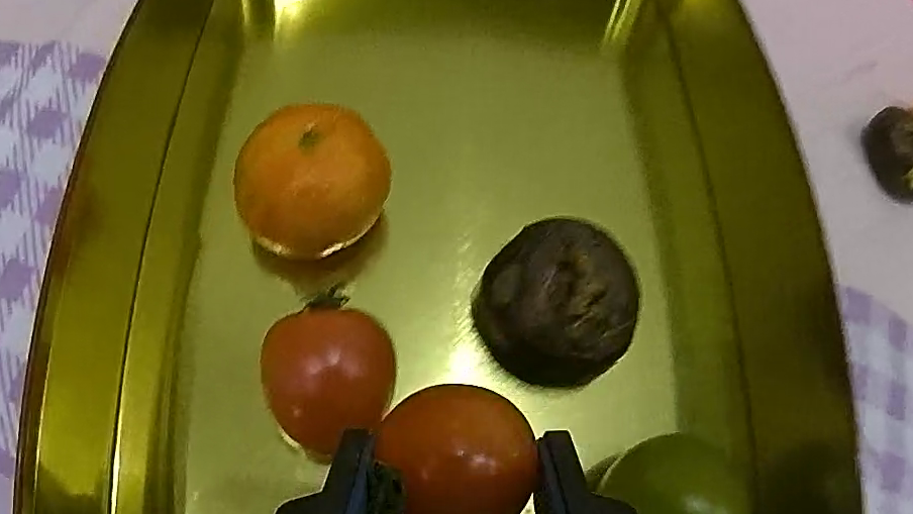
1. Sorting the red tomato at pixel (459, 443) and the dark wrinkled fruit at pixel (560, 298) by pixel row counted from the top, smallest first, which ends up first in the list: the red tomato at pixel (459, 443) or the dark wrinkled fruit at pixel (560, 298)?
the dark wrinkled fruit
2. Which way should the camera pan to bring the orange at pixel (312, 170) to the middle of the frame: right or left?
left
3. If this photo were rotated 90 degrees clockwise, would the orange at pixel (312, 170) be above or below the dark wrinkled fruit at pixel (560, 298)?
above
4. Viewing this photo on a small screen that starts at the top and scrolls down, which of the red tomato at pixel (459, 443) or the orange at pixel (312, 170) comes into view last?
the red tomato
